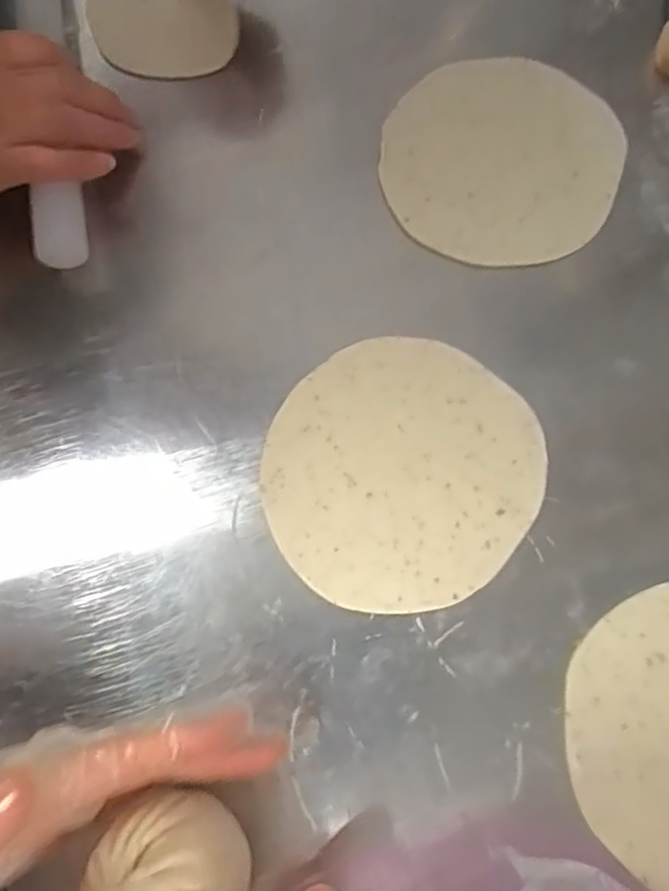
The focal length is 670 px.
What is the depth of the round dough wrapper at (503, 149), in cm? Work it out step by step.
Opposite edges: (378, 159), (626, 159)
Physical size: about 13.6 cm
Size in the image = 626 - 378 = 248 px
Depth = focal length * physical size / size in the image = 670 * 13.6 / 248 = 36.7 cm
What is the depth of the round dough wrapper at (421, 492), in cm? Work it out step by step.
Opposite edges: (259, 474), (547, 474)
Physical size: about 13.8 cm
Size in the image = 547 - 259 = 288 px
Depth = focal length * physical size / size in the image = 670 * 13.8 / 288 = 32.1 cm
